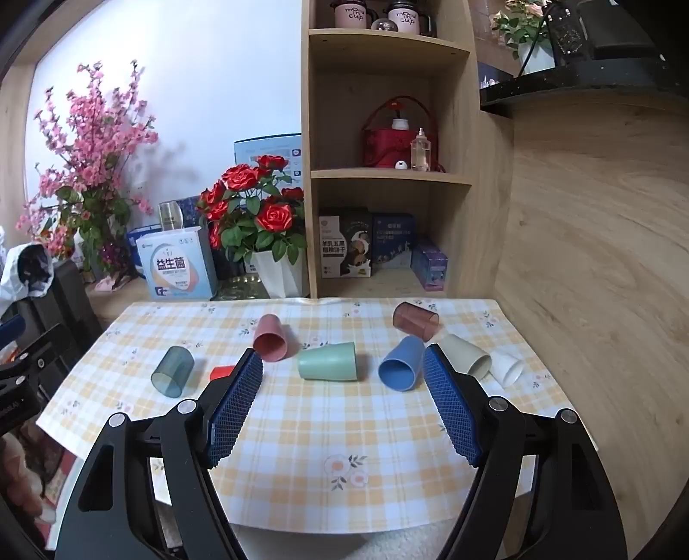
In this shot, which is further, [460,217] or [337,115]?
[337,115]

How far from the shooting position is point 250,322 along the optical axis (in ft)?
2.144

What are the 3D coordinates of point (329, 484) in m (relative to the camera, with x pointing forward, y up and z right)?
(0.294, -0.275, -0.015)

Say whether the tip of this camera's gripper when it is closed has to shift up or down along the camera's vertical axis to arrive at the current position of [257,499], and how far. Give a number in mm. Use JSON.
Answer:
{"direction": "down", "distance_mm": 256}

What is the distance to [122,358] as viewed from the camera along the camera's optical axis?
1.612ft

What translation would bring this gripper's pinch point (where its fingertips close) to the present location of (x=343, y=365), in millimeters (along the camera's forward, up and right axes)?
(320, -101, 5)

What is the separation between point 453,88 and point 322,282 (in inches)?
29.96

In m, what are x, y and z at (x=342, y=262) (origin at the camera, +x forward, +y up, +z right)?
(0.905, 0.080, 0.010)

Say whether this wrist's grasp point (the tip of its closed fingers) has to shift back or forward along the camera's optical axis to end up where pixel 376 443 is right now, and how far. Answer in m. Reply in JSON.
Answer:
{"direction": "forward", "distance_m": 0.227}

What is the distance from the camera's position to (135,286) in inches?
36.24

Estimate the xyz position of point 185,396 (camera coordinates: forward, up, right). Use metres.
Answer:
(0.422, -0.213, -0.300)

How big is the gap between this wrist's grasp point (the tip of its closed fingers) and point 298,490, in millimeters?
295

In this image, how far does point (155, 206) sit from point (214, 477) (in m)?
1.110

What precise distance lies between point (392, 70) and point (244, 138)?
0.588 metres

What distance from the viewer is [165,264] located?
75.7 centimetres

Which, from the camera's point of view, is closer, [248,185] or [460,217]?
[248,185]

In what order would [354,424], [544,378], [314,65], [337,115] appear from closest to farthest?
[354,424] < [544,378] < [314,65] < [337,115]

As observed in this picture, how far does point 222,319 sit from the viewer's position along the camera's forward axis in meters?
0.665

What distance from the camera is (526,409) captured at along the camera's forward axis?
1.213 feet

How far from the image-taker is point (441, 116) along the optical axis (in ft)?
2.264

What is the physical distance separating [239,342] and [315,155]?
499 millimetres

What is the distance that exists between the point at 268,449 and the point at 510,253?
0.728 m

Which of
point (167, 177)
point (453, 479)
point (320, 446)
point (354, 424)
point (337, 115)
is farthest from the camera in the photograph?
point (167, 177)

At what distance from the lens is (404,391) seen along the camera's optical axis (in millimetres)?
450

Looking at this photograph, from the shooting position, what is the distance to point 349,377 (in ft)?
1.492

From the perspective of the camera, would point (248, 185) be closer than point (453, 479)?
No

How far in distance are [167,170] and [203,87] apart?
0.380m
